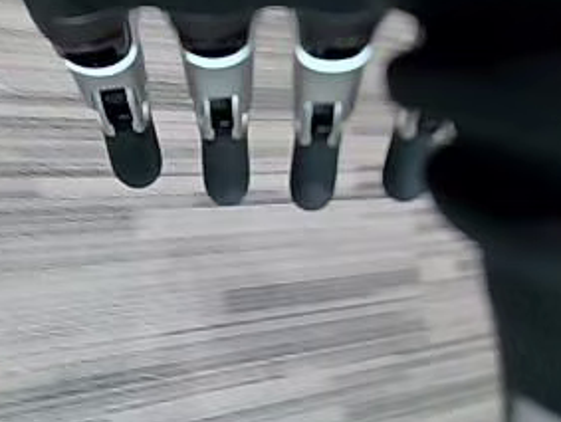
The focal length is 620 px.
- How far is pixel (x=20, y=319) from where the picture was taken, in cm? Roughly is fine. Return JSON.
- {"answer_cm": 58}
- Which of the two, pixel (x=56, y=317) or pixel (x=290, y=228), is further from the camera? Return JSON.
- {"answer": "pixel (x=290, y=228)"}
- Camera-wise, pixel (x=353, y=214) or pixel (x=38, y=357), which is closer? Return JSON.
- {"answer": "pixel (x=38, y=357)"}
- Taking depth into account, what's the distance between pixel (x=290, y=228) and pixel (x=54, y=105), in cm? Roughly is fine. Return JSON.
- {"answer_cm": 28}
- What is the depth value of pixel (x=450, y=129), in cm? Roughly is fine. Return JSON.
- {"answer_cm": 6}
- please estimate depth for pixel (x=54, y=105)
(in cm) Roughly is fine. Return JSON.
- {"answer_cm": 63}
